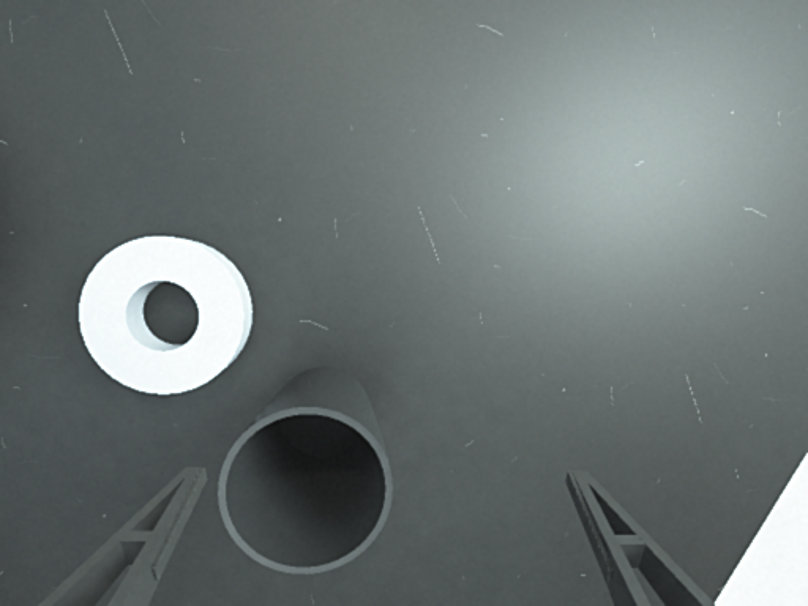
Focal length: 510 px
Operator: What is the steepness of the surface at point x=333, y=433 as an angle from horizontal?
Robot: 0 degrees
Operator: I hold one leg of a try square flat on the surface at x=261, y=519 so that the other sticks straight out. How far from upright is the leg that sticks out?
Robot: 88 degrees
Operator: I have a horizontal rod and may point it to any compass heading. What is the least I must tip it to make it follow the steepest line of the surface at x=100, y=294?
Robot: 0 degrees
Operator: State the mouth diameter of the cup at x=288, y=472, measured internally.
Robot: 5.2 cm
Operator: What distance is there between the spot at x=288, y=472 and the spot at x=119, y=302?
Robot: 10.6 cm
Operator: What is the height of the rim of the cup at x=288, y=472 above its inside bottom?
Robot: 8.6 cm
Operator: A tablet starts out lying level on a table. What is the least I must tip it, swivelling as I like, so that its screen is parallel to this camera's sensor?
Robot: 7 degrees
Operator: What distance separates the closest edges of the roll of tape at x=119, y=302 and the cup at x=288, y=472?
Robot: 2.6 cm
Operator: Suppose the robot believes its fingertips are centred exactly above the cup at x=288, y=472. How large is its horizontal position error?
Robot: 3.0 cm
